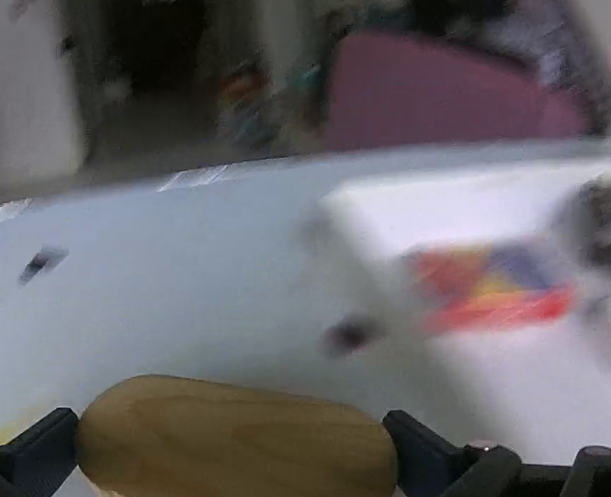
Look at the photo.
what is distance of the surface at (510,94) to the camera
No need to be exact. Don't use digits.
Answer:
seven hundred sixty-five millimetres
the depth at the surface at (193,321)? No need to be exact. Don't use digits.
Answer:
two hundred eighty-nine millimetres
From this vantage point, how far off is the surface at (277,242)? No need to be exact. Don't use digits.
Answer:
three hundred sixty-four millimetres
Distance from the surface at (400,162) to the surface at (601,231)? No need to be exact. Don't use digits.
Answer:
two hundred twenty-four millimetres
